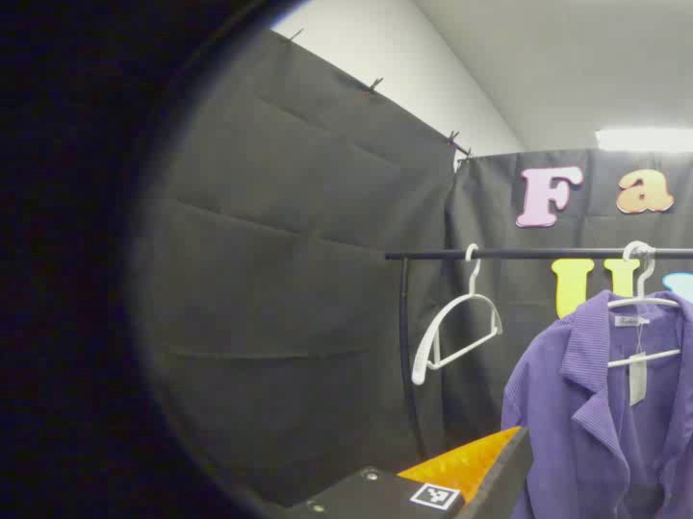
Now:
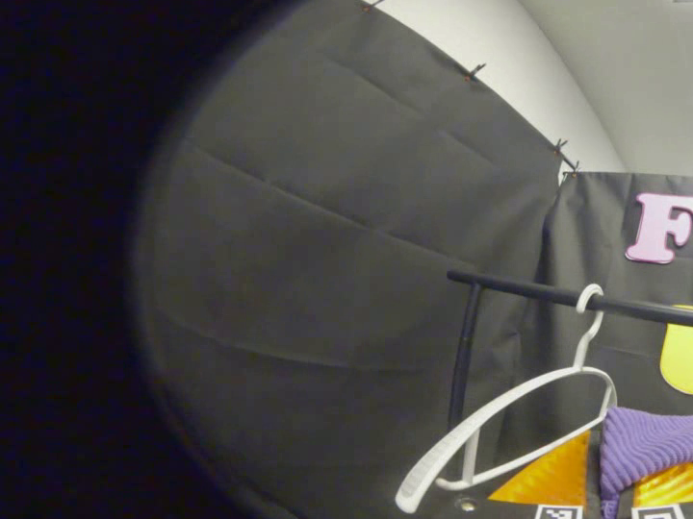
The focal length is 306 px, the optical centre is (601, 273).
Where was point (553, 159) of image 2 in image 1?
[448, 149]
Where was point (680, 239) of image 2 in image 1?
[560, 204]
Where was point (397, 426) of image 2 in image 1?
[366, 398]
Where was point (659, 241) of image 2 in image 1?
[543, 208]
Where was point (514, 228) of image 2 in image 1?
[421, 215]
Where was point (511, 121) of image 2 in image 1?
[407, 123]
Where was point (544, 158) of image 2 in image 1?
[439, 150]
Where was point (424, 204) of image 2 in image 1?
[349, 208]
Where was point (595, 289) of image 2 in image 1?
[475, 246]
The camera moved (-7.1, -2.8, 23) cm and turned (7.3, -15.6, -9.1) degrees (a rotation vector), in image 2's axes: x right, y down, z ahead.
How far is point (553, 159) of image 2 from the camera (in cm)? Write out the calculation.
Same point in image 1: (448, 149)
Lens distortion: too large to triangulate
Estimated depth ≈ 126.8 cm
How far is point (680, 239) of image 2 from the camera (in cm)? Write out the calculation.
Same point in image 1: (560, 204)
Lens distortion: too large to triangulate
Estimated depth ≈ 105.1 cm
